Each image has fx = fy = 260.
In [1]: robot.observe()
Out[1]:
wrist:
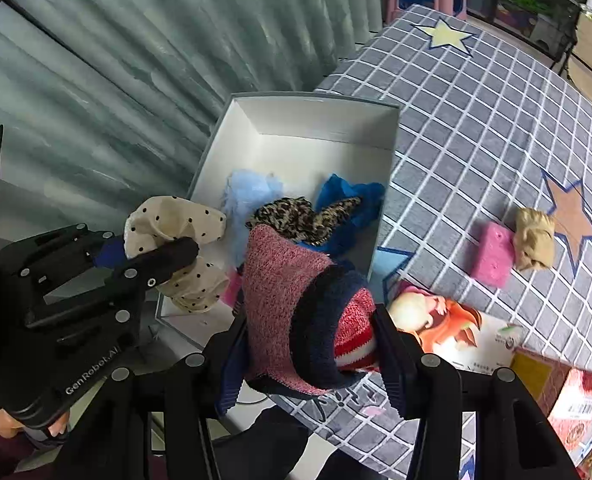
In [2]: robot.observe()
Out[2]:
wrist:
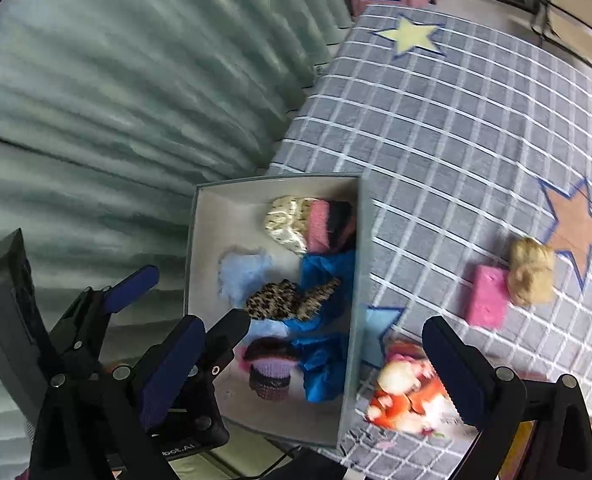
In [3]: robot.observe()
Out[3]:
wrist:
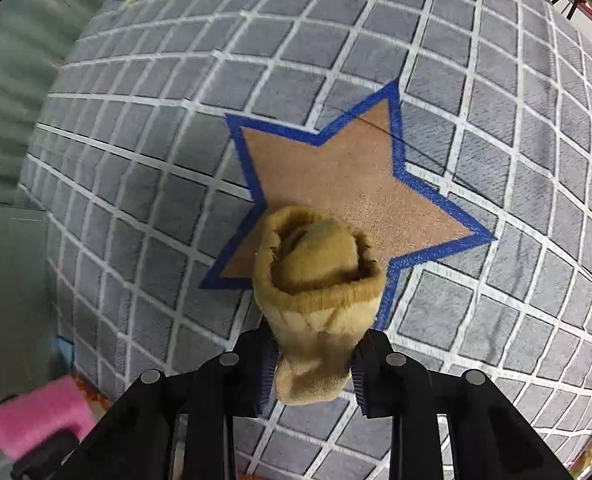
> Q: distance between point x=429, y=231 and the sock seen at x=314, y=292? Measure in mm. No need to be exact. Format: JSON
{"result_mm": 75}
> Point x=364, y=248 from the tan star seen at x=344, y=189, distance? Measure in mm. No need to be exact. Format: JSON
{"result_mm": 47}
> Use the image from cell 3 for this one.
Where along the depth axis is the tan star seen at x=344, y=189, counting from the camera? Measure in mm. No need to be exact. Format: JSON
{"result_mm": 126}
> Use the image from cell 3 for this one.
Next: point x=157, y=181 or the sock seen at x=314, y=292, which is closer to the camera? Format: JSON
{"result": "sock seen at x=314, y=292"}
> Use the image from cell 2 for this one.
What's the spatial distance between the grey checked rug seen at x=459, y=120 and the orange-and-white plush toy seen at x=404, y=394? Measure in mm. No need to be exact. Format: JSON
{"result_mm": 334}
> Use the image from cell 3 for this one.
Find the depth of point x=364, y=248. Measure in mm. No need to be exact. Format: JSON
{"result_mm": 88}
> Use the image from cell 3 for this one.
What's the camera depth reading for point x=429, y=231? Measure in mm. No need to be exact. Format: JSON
{"result_mm": 117}
